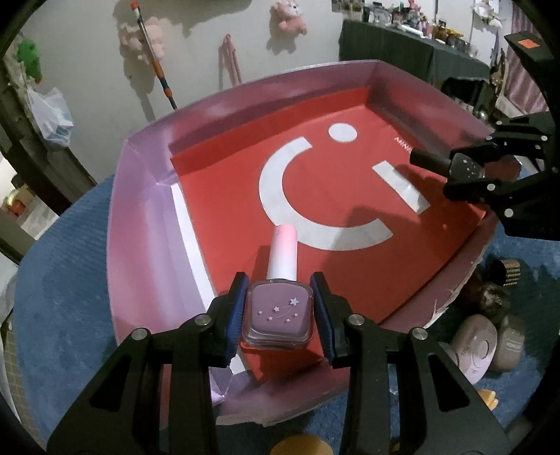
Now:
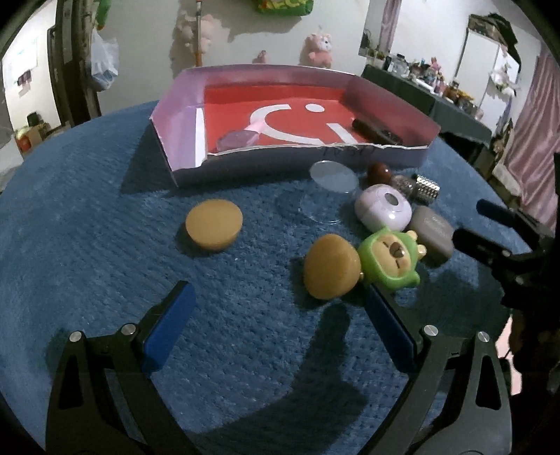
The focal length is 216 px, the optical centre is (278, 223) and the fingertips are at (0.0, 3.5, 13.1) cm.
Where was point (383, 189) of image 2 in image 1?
[477, 339]
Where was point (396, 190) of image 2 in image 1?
[487, 323]
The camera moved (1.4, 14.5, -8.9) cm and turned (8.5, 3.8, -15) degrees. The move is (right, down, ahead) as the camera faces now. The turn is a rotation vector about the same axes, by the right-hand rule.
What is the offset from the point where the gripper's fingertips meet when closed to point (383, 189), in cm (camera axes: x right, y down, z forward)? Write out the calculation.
In image 1: (477, 339)
Lens distortion: too large to triangulate
Estimated depth ~ 16.1 cm
Right of the camera ~ 8.6 cm
Down from the camera ~ -2.7 cm
From the fingertips = (right, down, depth) - fingertips = (8.6, -2.7, 16.1) - (0.0, 3.5, 13.1) = (8.6, -6.2, 3.0) cm
Is that point where the fingertips would close? no
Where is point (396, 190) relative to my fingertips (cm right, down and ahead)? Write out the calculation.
In image 1: (487, 323)
Lens distortion: too large to triangulate
Estimated depth ~ 16.7 cm
Right of the camera ~ 10.3 cm
Down from the camera ~ -2.8 cm
From the fingertips = (right, down, depth) - fingertips = (10.3, -2.8, 16.7) - (0.0, 3.5, 13.1) = (10.3, -6.3, 3.6) cm
Is that point where the fingertips would close? no
